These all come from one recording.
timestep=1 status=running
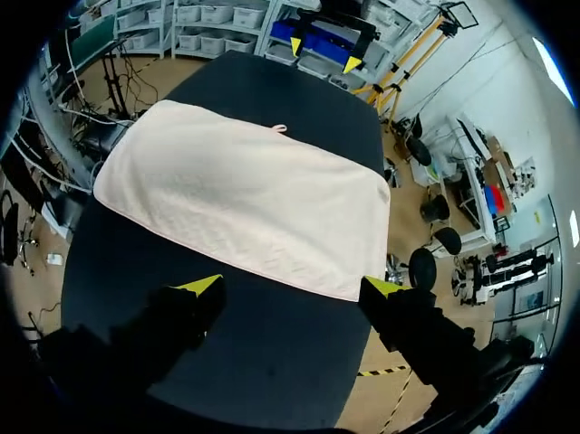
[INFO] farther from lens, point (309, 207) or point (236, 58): Point (236, 58)
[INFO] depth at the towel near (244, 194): 14.0 inches
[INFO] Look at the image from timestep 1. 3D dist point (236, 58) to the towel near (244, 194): 23.7 inches
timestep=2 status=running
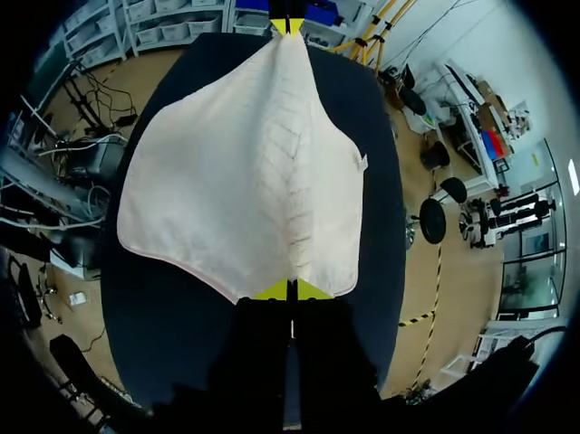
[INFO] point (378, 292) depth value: 14.6 inches
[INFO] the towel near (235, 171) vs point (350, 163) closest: The towel near (235, 171)
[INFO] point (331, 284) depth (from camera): 12.5 inches
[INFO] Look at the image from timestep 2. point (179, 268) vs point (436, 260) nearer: Point (179, 268)
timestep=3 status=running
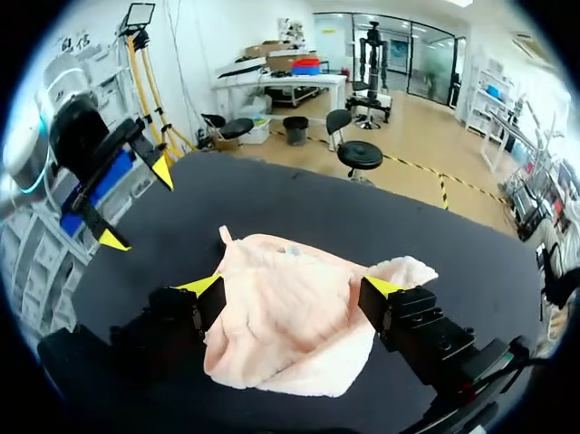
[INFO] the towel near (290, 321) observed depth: 7.4 inches
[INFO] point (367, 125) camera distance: 87.1 inches
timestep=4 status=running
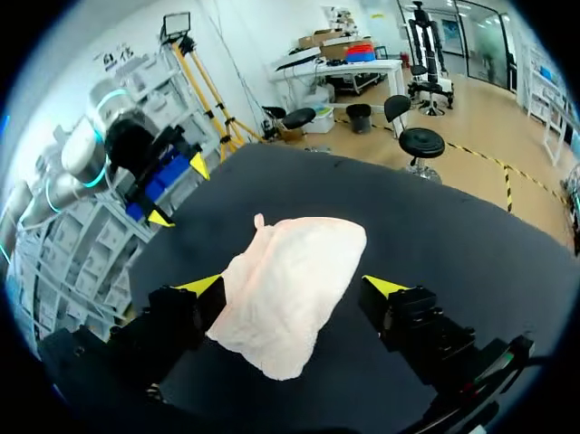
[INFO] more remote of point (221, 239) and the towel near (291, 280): Point (221, 239)
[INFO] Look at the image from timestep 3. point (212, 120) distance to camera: 45.8 inches
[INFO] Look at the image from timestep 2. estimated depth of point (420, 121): 61.2 inches
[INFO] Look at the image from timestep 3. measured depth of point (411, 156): 66.7 inches
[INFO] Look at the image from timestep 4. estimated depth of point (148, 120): 41.8 inches
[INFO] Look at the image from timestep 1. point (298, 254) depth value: 13.7 inches
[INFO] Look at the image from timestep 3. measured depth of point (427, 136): 79.2 inches
